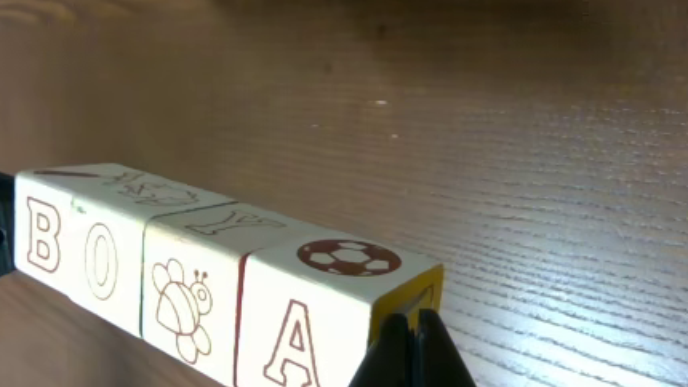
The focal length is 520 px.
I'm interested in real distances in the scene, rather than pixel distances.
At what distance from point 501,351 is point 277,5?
0.21 metres

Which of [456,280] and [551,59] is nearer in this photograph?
[551,59]

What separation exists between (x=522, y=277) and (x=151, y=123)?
270mm

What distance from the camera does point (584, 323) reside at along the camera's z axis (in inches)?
7.89

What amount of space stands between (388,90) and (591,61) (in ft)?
0.31

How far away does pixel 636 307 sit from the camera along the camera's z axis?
18.7cm

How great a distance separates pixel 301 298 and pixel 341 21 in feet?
0.61

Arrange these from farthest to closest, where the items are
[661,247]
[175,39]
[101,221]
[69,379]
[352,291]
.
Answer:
1. [69,379]
2. [175,39]
3. [661,247]
4. [101,221]
5. [352,291]

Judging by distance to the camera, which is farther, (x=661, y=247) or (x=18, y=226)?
(x=661, y=247)

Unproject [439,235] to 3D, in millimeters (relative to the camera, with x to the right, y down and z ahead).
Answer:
(44, 19, 237)

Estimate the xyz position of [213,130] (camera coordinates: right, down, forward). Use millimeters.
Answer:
(-79, -39, 328)

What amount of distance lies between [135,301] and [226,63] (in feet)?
0.69

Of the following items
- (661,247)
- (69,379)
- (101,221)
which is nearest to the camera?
(101,221)

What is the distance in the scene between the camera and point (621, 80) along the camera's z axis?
0.18 m

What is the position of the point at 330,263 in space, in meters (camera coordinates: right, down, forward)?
(-0.002, 0.014, 0.111)

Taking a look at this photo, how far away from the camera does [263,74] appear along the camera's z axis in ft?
0.97

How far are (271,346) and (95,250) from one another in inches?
2.34

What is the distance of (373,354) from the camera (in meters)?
0.08

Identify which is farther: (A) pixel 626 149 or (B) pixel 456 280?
(B) pixel 456 280

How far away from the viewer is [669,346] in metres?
0.18

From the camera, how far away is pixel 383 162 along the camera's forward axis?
0.825 ft

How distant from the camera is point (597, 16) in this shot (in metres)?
0.18

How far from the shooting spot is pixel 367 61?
0.25 meters
